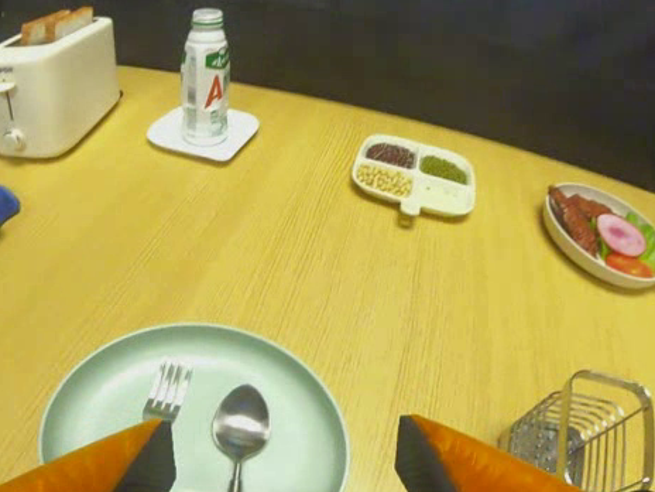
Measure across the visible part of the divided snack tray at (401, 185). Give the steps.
Real span ~ 15.7 cm
Opposite edges: (353, 162), (474, 195)
Span in pixels = sqrt((474 - 353)**2 + (195 - 162)**2) = 125 px
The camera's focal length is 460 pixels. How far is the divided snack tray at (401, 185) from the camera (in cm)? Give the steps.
Depth = focal length * real span / span in pixels = 460 * 15.7 / 125 = 57.8 cm
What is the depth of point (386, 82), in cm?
68.2
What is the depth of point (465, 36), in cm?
58.1
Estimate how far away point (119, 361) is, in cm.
30.5
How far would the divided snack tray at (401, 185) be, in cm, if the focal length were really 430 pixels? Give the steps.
Depth = focal length * real span / span in pixels = 430 * 15.7 / 125 = 54.0 cm
